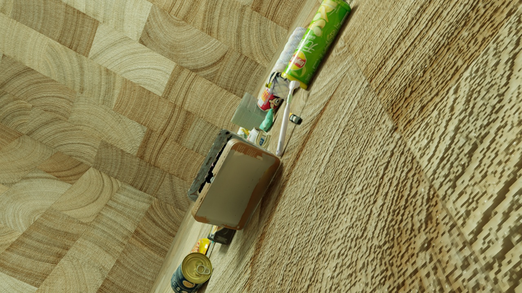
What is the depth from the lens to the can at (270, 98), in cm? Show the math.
Edge pixels: (261, 93), (278, 107)
Actual size across the line of sight ≈ 7.0 cm
Size in pixels = √((278 - 261)² + (107 - 93)²) = 22 px
Focal length ≈ 370 px
Depth = focal length · actual size / size in pixels = 370 · 7.0 / 22 = 117.7 cm
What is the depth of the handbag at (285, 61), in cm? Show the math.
Edge pixels: (296, 27), (276, 96)
Actual size across the line of sight ≈ 21.2 cm
Size in pixels = √((296 - 276)² + (96 - 27)²) = 72 px
Depth = focal length · actual size / size in pixels = 370 · 21.2 / 72 = 108.9 cm
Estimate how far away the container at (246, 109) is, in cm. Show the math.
Edge pixels: (255, 98), (240, 126)
Actual size across the line of sight ≈ 11.1 cm
Size in pixels = √((255 - 240)² + (126 - 98)²) = 32 px
Depth = focal length · actual size / size in pixels = 370 · 11.1 / 32 = 128.3 cm
